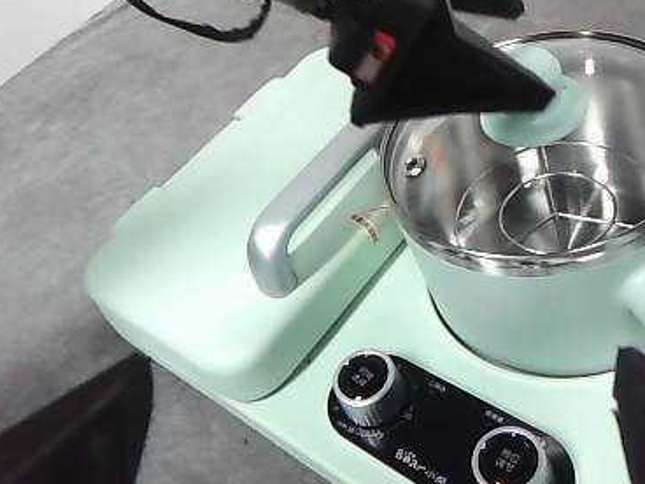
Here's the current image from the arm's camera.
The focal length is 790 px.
| claw tip to the pot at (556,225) distance | 274 mm. |
